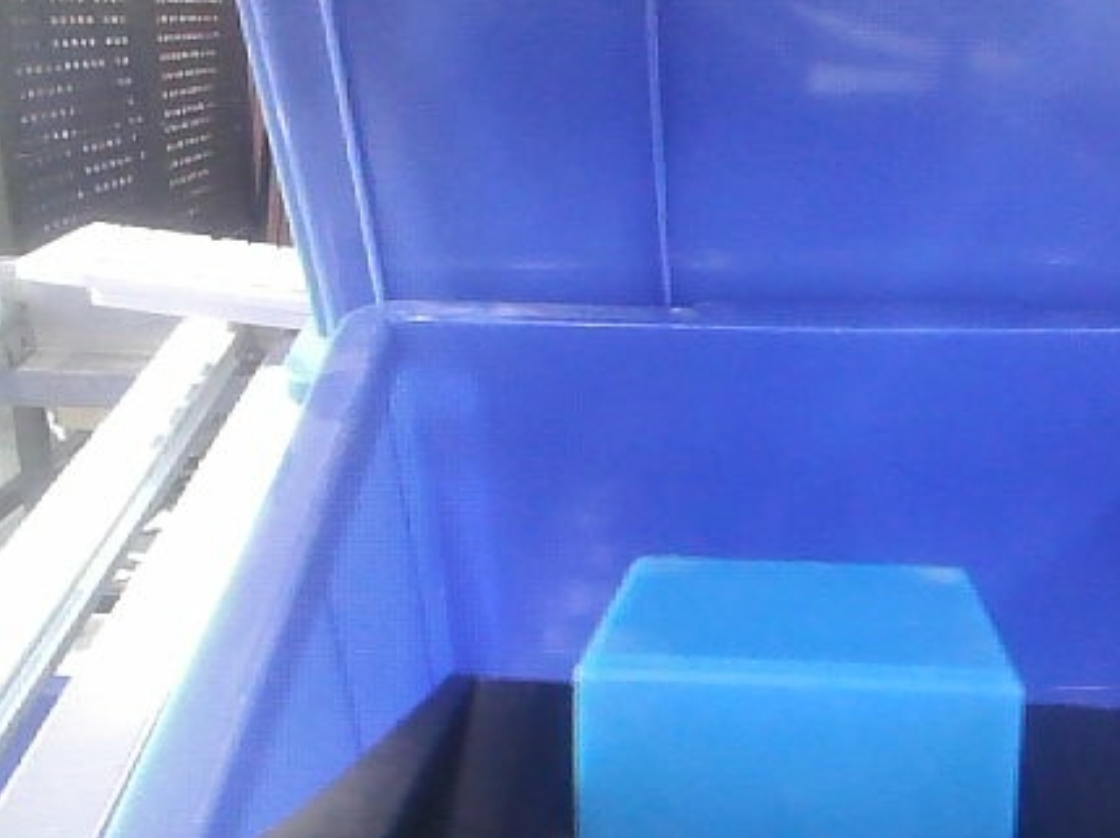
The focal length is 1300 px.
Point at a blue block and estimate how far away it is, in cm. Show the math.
Pixel: (802, 727)
Edge pixels: (578, 815), (1014, 823)
Apparent span = sqrt((1014 - 578)^2 + (823 - 815)^2) = 436 px
Physical span ≈ 3.4 cm
Depth = focal length * physical span / apparent span = 1300 * 3.4 / 436 = 10.1 cm
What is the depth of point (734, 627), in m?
0.109
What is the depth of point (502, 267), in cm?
46.9
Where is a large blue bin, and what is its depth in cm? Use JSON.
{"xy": [831, 173], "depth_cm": 46.0}
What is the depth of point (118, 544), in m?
0.713
